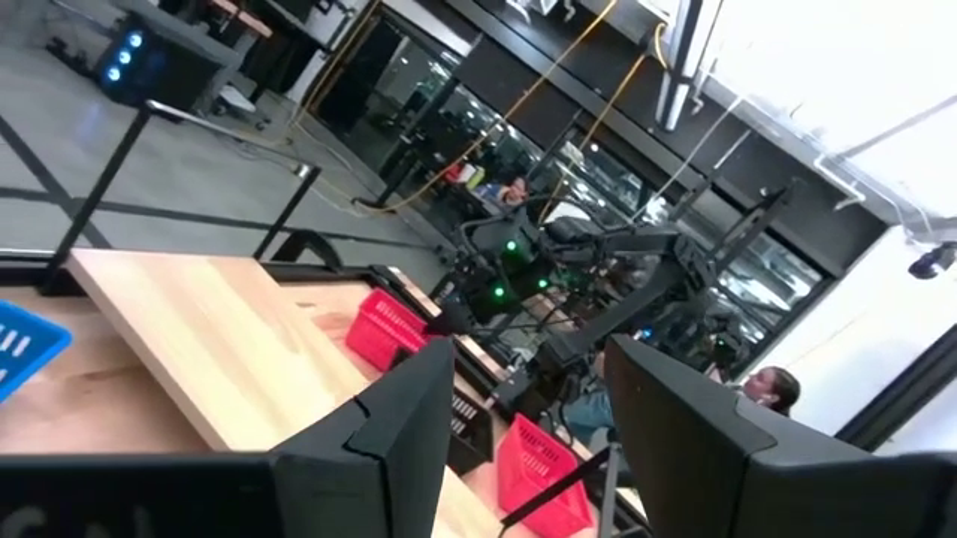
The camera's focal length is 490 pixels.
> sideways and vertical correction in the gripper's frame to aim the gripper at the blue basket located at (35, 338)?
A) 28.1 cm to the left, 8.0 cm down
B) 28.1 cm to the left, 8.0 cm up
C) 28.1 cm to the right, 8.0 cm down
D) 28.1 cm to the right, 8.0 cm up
A
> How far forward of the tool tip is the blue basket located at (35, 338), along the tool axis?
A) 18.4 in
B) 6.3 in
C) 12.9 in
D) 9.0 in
B
